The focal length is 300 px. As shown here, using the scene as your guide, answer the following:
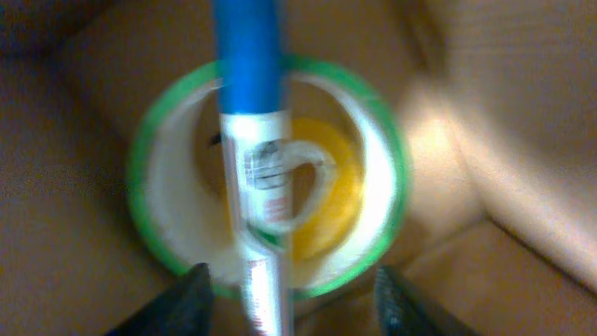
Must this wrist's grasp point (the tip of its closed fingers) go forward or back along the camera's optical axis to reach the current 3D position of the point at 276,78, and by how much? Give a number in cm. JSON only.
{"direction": "back", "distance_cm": 2.1}

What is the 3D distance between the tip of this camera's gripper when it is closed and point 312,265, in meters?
0.025

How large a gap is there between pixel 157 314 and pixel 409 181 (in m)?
0.133

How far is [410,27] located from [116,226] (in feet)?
0.474

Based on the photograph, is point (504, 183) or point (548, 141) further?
point (504, 183)

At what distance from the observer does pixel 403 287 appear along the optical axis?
0.247 ft

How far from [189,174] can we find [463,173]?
0.458 ft

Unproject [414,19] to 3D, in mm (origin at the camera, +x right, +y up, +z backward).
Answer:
(50, 62, -126)

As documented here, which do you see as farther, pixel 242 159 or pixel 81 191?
pixel 81 191

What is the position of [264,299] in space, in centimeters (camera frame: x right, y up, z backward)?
(-0.9, -4.0, -9.1)

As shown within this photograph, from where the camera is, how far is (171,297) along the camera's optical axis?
70 millimetres

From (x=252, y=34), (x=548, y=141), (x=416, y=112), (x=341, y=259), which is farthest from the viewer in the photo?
(x=416, y=112)

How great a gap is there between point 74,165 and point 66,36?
5.3 cm

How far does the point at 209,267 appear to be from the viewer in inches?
4.39

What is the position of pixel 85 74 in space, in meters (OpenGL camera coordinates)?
(-0.089, 0.039, -0.127)

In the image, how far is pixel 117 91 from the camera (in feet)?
0.429

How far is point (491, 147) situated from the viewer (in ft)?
0.399

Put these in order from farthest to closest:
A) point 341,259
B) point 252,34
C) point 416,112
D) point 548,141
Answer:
point 416,112, point 341,259, point 548,141, point 252,34

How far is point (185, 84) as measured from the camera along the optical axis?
8.6 centimetres

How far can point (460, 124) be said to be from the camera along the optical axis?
0.449 ft

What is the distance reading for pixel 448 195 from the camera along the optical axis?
165 mm

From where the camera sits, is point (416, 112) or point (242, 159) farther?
point (416, 112)

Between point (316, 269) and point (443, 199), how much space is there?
0.090 metres

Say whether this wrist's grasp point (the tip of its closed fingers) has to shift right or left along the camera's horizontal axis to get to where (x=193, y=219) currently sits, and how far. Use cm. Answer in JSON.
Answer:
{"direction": "left", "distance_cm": 4.1}

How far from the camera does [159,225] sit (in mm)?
102

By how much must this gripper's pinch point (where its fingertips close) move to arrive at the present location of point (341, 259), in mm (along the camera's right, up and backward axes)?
(18, 0, -20)
